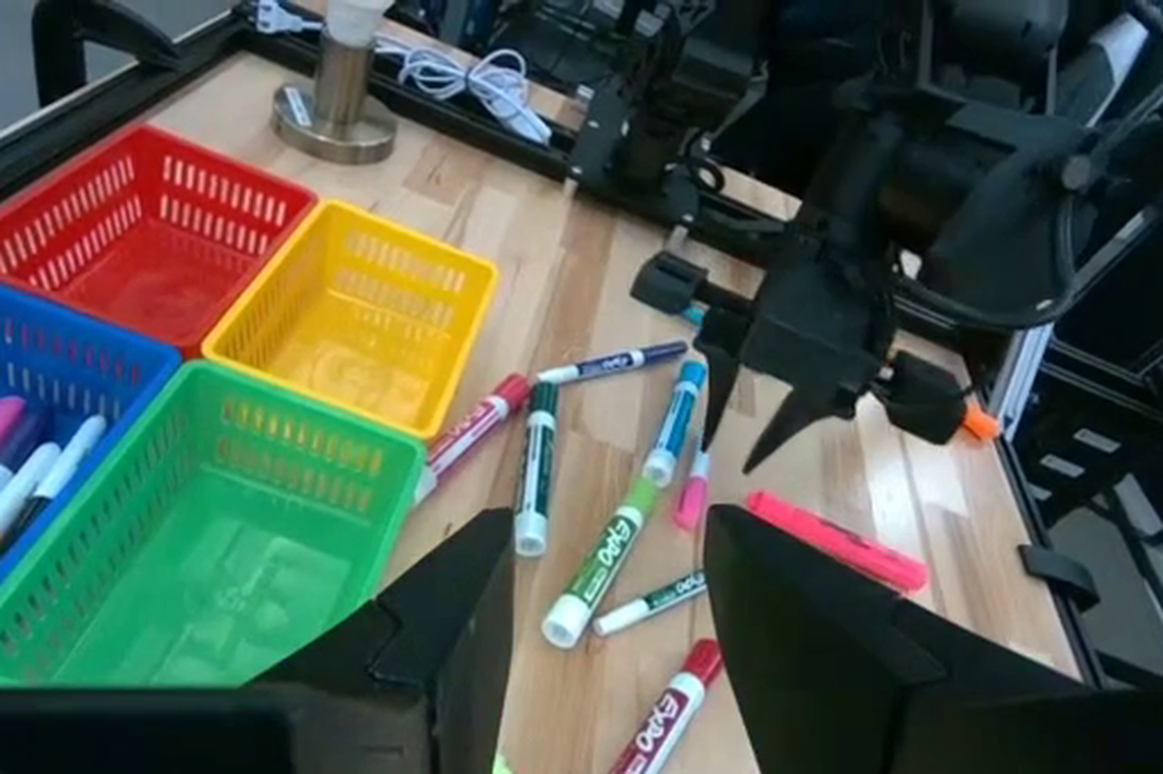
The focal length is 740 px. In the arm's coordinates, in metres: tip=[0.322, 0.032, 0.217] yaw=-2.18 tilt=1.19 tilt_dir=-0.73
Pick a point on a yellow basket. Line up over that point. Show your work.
Yellow basket: at (350, 325)
Where the gripper would land: below the image
Error right in the image ≈ -0.078 m
Error up in the image ≈ 0.302 m
Image right, in the arm's axes = (cos(yaw), sin(yaw)) = (cos(-2.18), sin(-2.18)) = (-0.572, -0.820)
Image up, in the arm's axes = (-sin(yaw), cos(yaw)) = (0.820, -0.572)
Move = error right × image right + error up × image up = -0.078 × (-0.572, -0.820) + 0.302 × (0.820, -0.572) = (0.292, -0.109) m
New position = tip + move = (0.322, 0.032) + (0.292, -0.109) = (0.614, -0.077) m
Length of the move = √(0.292² + (-0.109)²) = 0.312 m
Lined up before the move (within 0.02 m)? 0.312 ≥ 0.02, so no
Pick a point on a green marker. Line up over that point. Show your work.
Green marker: at (578, 602)
Where the gripper would land: below the image
Error right in the image ≈ 0.065 m
Error up in the image ≈ 0.132 m
Image right, in the arm's axes = (cos(yaw), sin(yaw)) = (cos(-2.18), sin(-2.18)) = (-0.572, -0.820)
Image up, in the arm's axes = (-sin(yaw), cos(yaw)) = (0.820, -0.572)
Move = error right × image right + error up × image up = 0.065 × (-0.572, -0.820) + 0.132 × (0.820, -0.572) = (0.071, -0.129) m
New position = tip + move = (0.322, 0.032) + (0.071, -0.129) = (0.393, -0.097) m
Length of the move = √(0.071² + (-0.129)²) = 0.147 m
Lined up before the move (within 0.02 m)? 0.147 ≥ 0.02, so no
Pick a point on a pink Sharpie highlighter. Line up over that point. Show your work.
Pink Sharpie highlighter: at (855, 545)
Where the gripper would land: below the image
Error right in the image ≈ 0.250 m
Error up in the image ≈ 0.211 m
Image right, in the arm's axes = (cos(yaw), sin(yaw)) = (cos(-2.18), sin(-2.18)) = (-0.572, -0.820)
Image up, in the arm's axes = (-sin(yaw), cos(yaw)) = (0.820, -0.572)
Move = error right × image right + error up × image up = 0.250 × (-0.572, -0.820) + 0.211 × (0.820, -0.572) = (0.030, -0.326) m
New position = tip + move = (0.322, 0.032) + (0.030, -0.326) = (0.352, -0.294) m
Length of the move = √(0.030² + (-0.326)²) = 0.327 m
Lined up before the move (within 0.02 m)? 0.327 ≥ 0.02, so no
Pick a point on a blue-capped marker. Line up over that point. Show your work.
Blue-capped marker: at (659, 473)
Where the gripper would land: below the image
Error right in the image ≈ 0.119 m
Error up in the image ≈ 0.232 m
Image right, in the arm's axes = (cos(yaw), sin(yaw)) = (cos(-2.18), sin(-2.18)) = (-0.572, -0.820)
Image up, in the arm's axes = (-sin(yaw), cos(yaw)) = (0.820, -0.572)
Move = error right × image right + error up × image up = 0.119 × (-0.572, -0.820) + 0.232 × (0.820, -0.572) = (0.122, -0.230) m
New position = tip + move = (0.322, 0.032) + (0.122, -0.230) = (0.444, -0.198) m
Length of the move = √(0.122² + (-0.230)²) = 0.260 m
Lined up before the move (within 0.02 m)? 0.260 ≥ 0.02, so no
